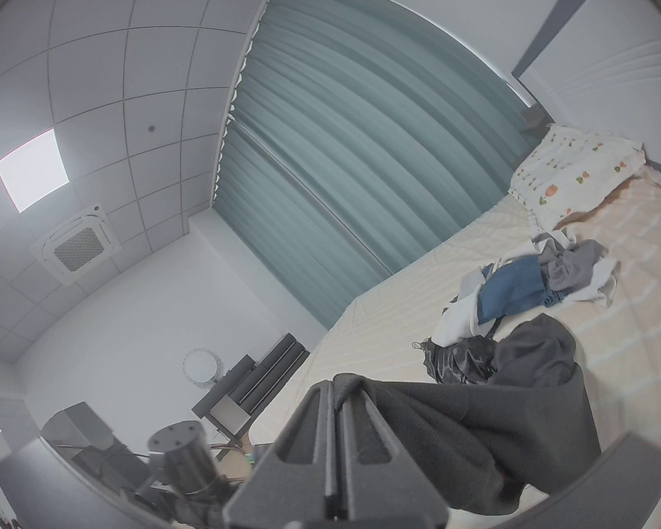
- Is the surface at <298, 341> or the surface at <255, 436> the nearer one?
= surface at <255, 436>
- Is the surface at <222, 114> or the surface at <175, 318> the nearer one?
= surface at <222, 114>
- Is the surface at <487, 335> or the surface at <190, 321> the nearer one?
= surface at <487, 335>
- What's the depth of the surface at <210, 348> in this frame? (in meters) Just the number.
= 2.62
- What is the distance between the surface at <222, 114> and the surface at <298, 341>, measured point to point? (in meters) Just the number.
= 3.11
